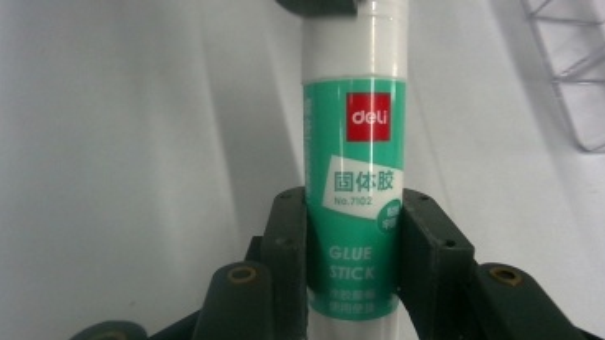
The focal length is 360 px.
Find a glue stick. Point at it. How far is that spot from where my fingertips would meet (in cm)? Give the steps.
Where the fingertips would meet: pixel (347, 218), depth ≈ 11.2 cm
Glue stick: pixel (355, 45), depth ≈ 6.9 cm
Forward = object depth − fingertip depth = 6.9 − 11.2 = -4.3 cm
Right of the fingertips ≈ -0.2 cm
Down from the fingertips ≈ -3.6 cm
Distance = √(forward² + right² + down²) = √((-4.3)² + (-0.2)² + (-3.6)²) = 5.6 cm
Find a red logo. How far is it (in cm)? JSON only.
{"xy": [366, 103], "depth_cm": 7.1}
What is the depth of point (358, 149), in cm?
7.2
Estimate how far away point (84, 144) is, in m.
0.121
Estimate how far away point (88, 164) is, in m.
0.120
